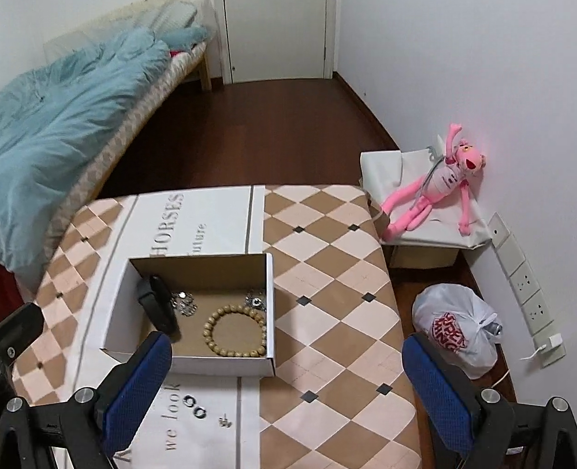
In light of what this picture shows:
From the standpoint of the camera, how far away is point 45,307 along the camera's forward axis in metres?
0.33

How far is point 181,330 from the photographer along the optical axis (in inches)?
12.65

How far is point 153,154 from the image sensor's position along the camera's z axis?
4.746 ft

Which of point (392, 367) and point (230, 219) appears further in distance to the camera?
point (230, 219)

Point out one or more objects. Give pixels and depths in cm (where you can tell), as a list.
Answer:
- open box (268, 310)
- black band (157, 309)
- table (334, 309): 34.2 cm
- bead bracelet (235, 330)

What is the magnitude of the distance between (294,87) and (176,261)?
2.17 m

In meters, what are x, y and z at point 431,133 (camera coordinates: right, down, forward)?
(0.551, -0.399, 0.960)

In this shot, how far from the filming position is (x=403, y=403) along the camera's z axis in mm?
258

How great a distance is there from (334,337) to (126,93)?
938 millimetres

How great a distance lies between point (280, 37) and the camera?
1.94 meters

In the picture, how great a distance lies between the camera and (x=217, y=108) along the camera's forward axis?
1838mm

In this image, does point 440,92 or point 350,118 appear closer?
point 440,92

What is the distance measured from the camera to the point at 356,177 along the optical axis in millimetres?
1266

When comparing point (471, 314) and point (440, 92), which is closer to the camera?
point (471, 314)

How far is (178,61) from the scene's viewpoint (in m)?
1.28

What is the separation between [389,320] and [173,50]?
181.1cm

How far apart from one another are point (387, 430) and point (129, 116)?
1049mm

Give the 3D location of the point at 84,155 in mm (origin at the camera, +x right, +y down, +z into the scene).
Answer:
(-505, -206, 563)
